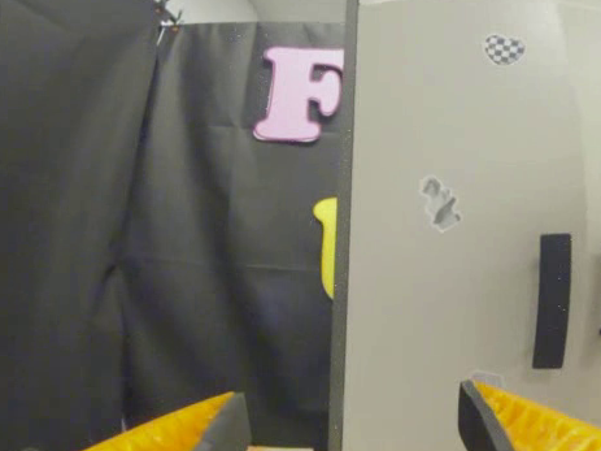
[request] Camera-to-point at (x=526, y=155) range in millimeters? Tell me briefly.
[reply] Depth: 419mm.
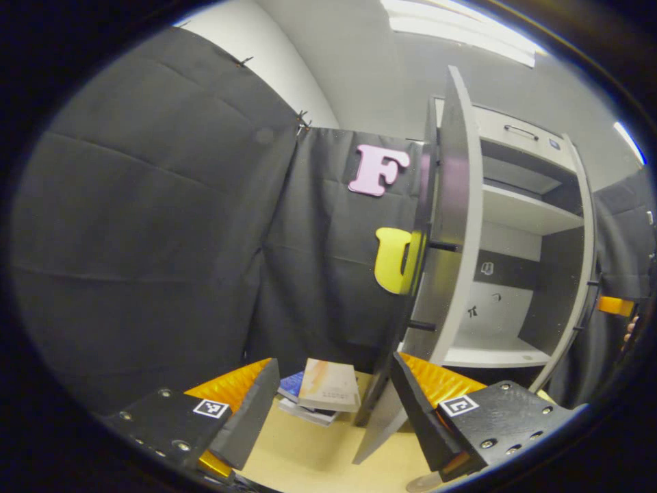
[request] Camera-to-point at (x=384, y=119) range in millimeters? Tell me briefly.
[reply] Depth: 2228mm.
